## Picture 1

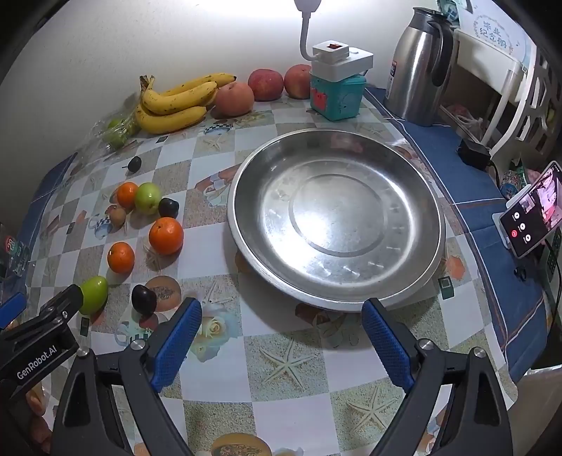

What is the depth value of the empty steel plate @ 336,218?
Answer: 22.4 cm
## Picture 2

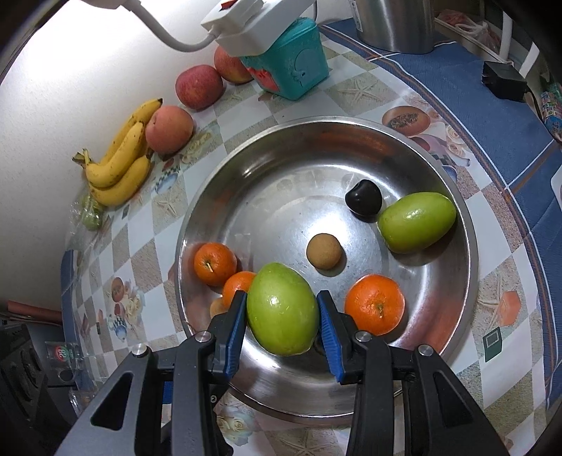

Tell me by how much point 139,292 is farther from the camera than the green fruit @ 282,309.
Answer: 14.3 cm
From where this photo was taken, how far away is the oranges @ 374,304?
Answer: 11.1 cm
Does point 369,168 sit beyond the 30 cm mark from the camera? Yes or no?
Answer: No
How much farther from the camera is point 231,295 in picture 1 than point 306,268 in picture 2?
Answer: 2.6 cm
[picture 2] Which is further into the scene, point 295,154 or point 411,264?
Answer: Point 295,154
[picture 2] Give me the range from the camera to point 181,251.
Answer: 17.5 cm
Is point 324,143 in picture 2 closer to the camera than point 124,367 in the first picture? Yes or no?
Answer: No
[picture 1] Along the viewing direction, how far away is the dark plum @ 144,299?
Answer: 17.1 cm
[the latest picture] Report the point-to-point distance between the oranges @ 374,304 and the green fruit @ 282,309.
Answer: 5.5 cm
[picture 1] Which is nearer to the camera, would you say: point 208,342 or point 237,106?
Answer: Point 208,342
